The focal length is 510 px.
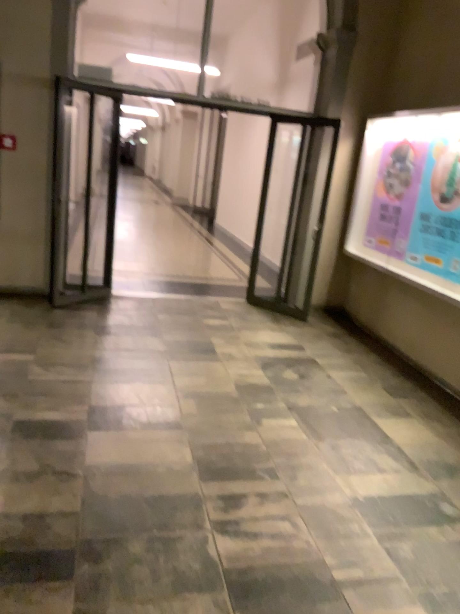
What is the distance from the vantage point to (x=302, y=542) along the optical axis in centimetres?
231

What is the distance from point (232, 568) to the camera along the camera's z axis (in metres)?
2.11

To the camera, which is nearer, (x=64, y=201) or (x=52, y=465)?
(x=52, y=465)

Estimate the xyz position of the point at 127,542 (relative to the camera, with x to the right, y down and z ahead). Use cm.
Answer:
(-43, 102, 218)

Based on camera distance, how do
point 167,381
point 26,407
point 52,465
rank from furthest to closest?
point 167,381
point 26,407
point 52,465

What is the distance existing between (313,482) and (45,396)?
1.77 meters

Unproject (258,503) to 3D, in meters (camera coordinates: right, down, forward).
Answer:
(0.15, 1.00, 2.54)

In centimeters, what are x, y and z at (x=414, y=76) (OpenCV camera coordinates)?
(174, -209, 482)

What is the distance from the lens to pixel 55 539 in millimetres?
2137

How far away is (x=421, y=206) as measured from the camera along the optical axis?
465 cm

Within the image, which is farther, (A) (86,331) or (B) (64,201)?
(B) (64,201)

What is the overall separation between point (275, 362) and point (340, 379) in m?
0.56

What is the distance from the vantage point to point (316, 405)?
12.1 ft

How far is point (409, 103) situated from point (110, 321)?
11.4 feet

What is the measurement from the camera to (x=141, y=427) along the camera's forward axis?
3104 millimetres

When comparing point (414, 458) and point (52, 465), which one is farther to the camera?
point (414, 458)

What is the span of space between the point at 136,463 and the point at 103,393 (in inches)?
33.1

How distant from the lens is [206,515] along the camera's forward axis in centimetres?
240

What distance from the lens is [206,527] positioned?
232 cm

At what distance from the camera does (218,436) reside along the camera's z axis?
312 cm

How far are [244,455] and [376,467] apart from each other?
30.4 inches

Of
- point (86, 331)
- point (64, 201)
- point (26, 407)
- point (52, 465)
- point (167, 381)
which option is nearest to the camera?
point (52, 465)

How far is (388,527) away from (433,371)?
7.25 feet
